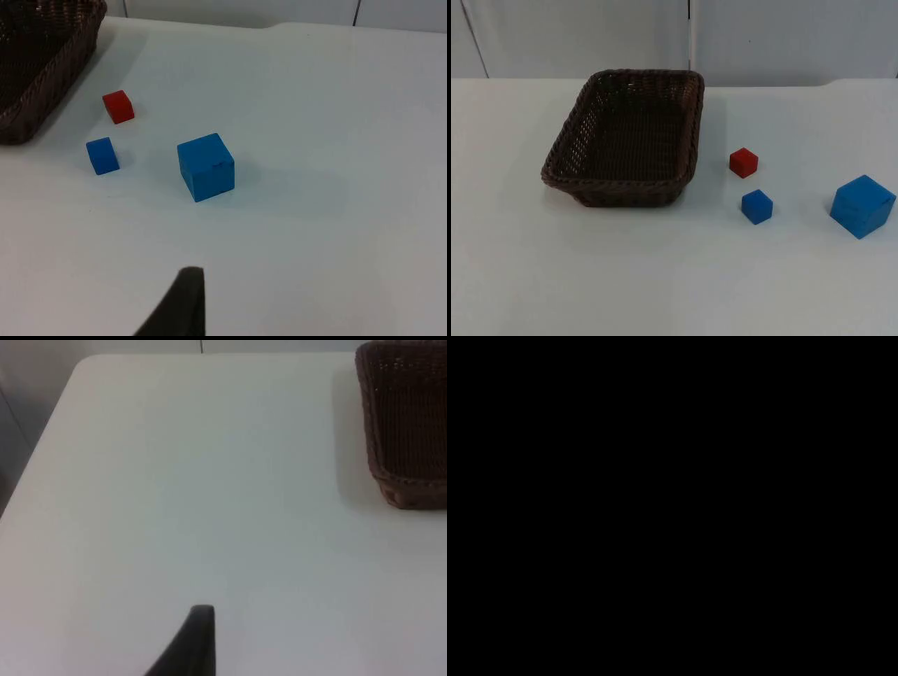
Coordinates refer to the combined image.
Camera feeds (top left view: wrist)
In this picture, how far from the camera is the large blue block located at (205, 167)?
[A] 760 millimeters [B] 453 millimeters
[B] 453 millimeters
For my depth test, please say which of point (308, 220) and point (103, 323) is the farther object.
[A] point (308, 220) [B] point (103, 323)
[A] point (308, 220)
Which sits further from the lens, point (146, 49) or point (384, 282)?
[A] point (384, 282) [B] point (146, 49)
[B] point (146, 49)
